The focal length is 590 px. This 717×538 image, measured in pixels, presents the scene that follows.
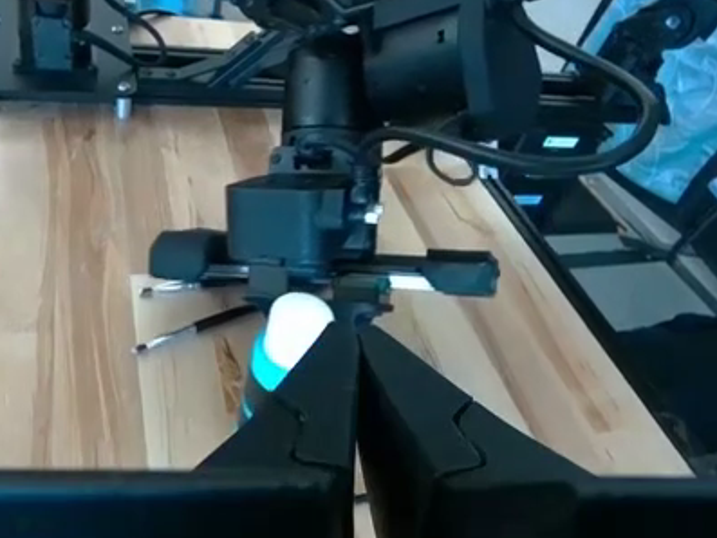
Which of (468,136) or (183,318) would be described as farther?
(183,318)

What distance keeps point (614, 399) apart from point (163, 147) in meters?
0.379

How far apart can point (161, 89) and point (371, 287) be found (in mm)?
315

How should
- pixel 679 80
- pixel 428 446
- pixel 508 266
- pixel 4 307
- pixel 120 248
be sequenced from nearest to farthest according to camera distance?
1. pixel 428 446
2. pixel 4 307
3. pixel 120 248
4. pixel 508 266
5. pixel 679 80

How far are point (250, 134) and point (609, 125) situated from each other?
44.2 cm

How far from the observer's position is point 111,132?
1.493 ft

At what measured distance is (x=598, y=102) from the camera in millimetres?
697

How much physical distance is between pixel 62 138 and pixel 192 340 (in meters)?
0.218

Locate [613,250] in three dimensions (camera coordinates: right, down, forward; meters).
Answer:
(0.868, -0.067, 2.096)

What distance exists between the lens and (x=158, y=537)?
34 mm

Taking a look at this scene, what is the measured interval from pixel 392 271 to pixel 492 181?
0.954 ft

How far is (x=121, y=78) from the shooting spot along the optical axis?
470mm

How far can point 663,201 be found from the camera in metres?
2.240

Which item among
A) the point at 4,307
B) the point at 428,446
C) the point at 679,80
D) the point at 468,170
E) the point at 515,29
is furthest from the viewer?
the point at 679,80

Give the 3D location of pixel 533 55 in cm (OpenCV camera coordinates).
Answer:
(8.3, -10.2, 28.5)

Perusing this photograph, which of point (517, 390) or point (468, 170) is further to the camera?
point (468, 170)

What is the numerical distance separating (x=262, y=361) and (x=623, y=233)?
85.53 inches

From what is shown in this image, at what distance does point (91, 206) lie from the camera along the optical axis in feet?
1.283

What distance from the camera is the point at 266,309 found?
0.301 m

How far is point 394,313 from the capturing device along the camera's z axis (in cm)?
40.1

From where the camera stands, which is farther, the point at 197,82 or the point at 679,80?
the point at 679,80

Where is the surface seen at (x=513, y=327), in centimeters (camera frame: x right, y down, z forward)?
(10.7, 4.1, 42.2)

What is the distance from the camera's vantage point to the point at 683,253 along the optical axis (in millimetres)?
2189
